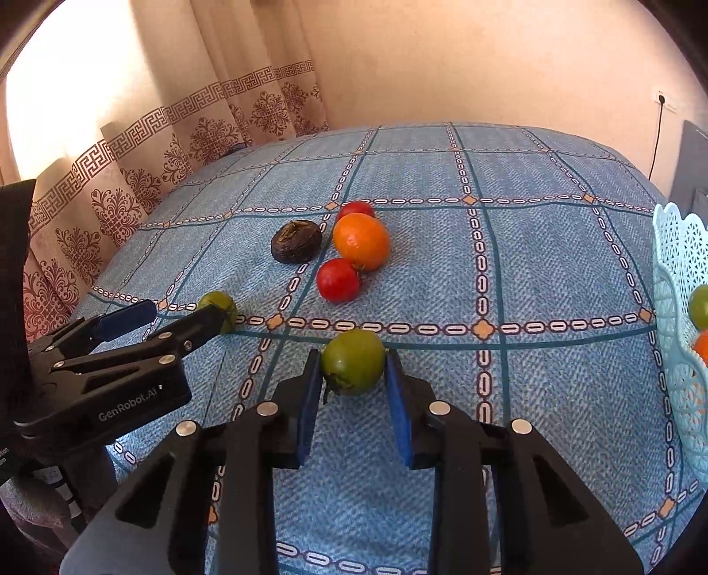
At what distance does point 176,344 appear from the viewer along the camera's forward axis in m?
0.107

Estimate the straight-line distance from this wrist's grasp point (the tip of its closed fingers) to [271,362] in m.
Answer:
0.052

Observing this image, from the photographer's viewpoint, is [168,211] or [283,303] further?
[168,211]

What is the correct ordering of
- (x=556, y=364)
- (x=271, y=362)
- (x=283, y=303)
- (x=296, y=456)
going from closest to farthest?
1. (x=296, y=456)
2. (x=556, y=364)
3. (x=271, y=362)
4. (x=283, y=303)

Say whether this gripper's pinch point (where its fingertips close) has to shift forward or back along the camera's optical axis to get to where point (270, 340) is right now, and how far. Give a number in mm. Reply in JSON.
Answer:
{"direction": "forward", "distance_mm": 32}

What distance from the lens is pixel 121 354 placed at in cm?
8.6

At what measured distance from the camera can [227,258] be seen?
0.223 metres

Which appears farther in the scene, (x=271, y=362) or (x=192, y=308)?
(x=192, y=308)

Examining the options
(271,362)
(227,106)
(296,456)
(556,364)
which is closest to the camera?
(296,456)

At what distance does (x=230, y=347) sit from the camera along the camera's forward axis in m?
0.163

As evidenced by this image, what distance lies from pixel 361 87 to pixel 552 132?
79.7 centimetres

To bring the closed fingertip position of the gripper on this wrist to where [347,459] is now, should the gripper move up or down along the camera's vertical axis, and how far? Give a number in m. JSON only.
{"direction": "down", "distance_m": 0.041}

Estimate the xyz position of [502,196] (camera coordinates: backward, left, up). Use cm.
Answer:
(-20.6, -13.5, 8.4)

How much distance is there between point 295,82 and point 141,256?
0.907m

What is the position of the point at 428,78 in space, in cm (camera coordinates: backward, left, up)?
(-73.7, -27.9, 76.6)

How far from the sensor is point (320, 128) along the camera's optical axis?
0.956m

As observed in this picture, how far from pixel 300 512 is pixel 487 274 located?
169 mm

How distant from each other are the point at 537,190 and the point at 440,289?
0.519 feet

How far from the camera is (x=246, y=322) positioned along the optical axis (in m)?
0.176

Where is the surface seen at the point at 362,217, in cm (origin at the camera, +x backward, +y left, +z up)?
(-17.3, -0.7, 4.7)

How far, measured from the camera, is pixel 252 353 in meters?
0.158

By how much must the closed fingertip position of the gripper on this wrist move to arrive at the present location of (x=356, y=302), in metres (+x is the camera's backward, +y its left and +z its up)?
(-0.039, -0.002, 0.029)

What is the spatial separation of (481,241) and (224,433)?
0.187 m

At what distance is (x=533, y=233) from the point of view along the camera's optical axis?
16.6 centimetres

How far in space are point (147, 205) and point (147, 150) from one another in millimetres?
124

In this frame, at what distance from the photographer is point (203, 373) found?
0.506ft

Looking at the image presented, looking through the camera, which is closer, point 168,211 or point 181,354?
point 181,354
